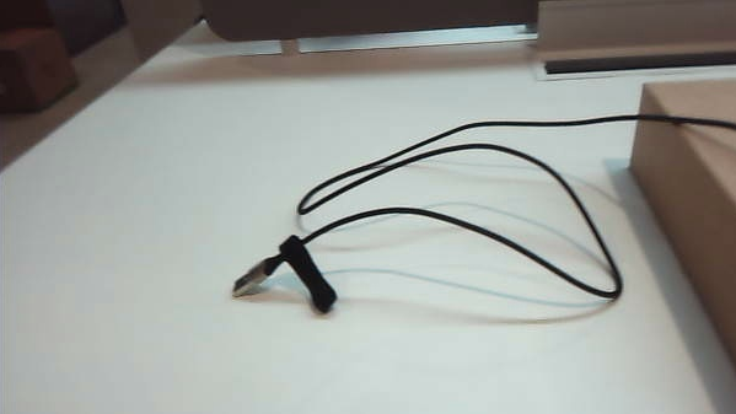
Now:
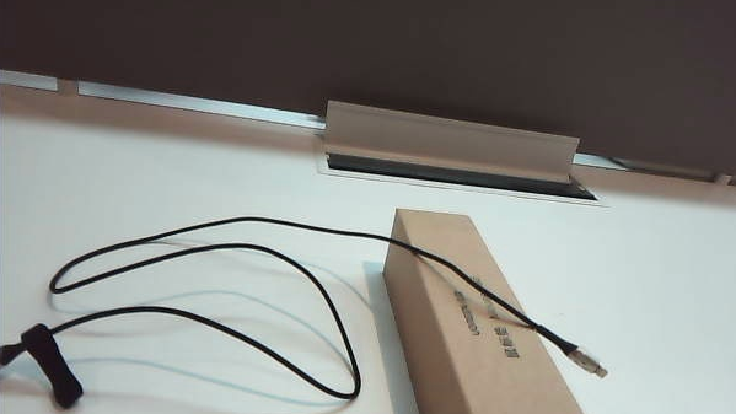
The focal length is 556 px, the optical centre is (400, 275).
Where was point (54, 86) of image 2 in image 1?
[279, 49]
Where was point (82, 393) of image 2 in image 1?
[337, 298]
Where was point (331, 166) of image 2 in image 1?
[550, 72]
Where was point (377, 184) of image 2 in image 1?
[606, 81]
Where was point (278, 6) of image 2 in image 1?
out of view
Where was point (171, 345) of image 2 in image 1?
[412, 254]
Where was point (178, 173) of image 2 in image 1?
[396, 104]
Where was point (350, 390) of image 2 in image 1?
[612, 288]
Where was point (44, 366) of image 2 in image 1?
[301, 274]
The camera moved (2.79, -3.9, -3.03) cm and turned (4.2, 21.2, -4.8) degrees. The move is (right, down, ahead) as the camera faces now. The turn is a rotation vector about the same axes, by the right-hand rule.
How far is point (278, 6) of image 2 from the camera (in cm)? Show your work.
In image 1: out of view, so can't triangulate
Depth by eye ≈ 68.1 cm
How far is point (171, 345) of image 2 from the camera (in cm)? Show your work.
In image 1: (412, 254)
Lens distortion: small
Corrected for the turn = (412, 254) rotated by (-4.2, -21.2, 4.8) degrees = (198, 287)
Shift in y = 287 − 345 = -58 px
Pixels from centre = 287 − 275 = 12 px
Depth = (focal length × move down − pixels from centre × move ahead) ÷ shift = (556 × (-3.9) − 12 × (-3.03)) ÷ (-58) = (-2168.4 − (-36.36)) ÷ (-58) = -2132.04 ÷ (-58) = 36.8 cm
